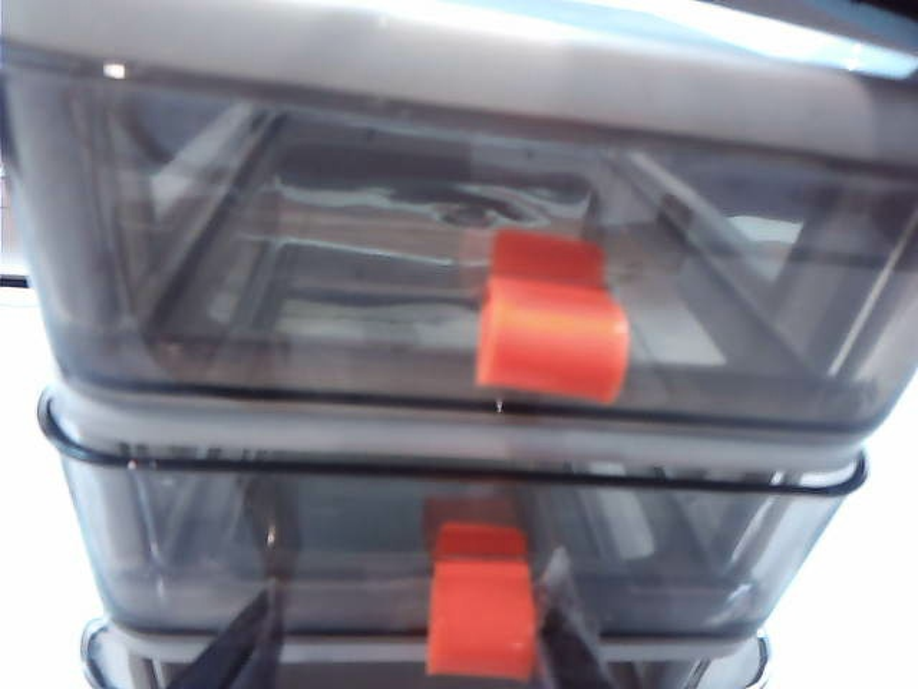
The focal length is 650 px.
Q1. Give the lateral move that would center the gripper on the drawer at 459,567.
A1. From here, 0.3 inches right.

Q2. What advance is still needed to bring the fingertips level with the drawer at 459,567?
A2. Close to 0.6 inches.

